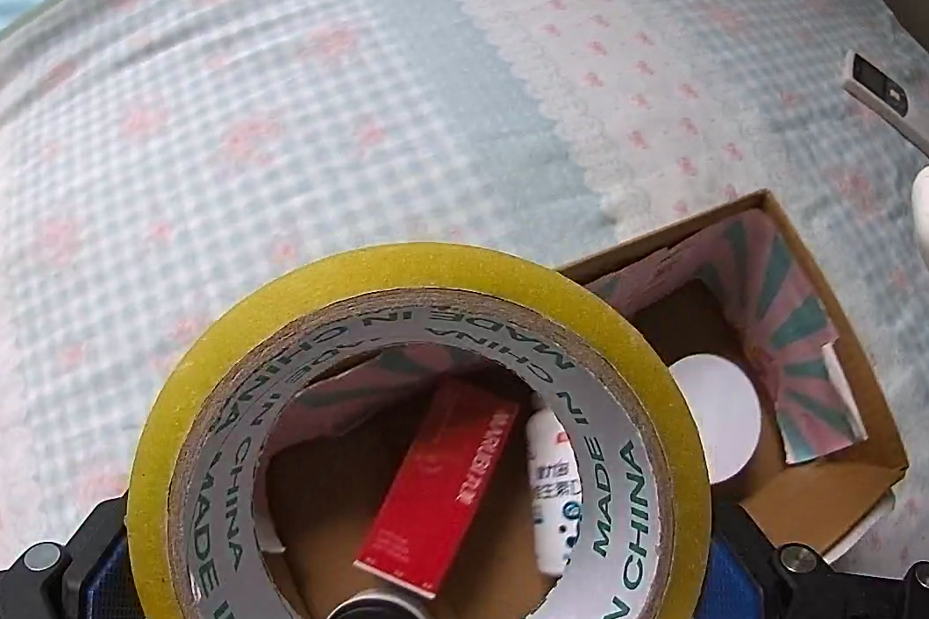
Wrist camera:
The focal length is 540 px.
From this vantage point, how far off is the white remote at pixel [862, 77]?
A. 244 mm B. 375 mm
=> B
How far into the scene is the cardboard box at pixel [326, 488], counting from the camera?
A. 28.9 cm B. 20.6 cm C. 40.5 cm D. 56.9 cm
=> A
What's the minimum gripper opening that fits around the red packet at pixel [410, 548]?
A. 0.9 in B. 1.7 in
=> B
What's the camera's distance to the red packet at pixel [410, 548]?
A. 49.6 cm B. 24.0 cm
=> B
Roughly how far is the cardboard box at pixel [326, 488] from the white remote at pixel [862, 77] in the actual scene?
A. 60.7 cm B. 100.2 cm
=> A
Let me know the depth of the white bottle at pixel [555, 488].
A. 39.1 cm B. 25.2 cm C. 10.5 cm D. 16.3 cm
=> B
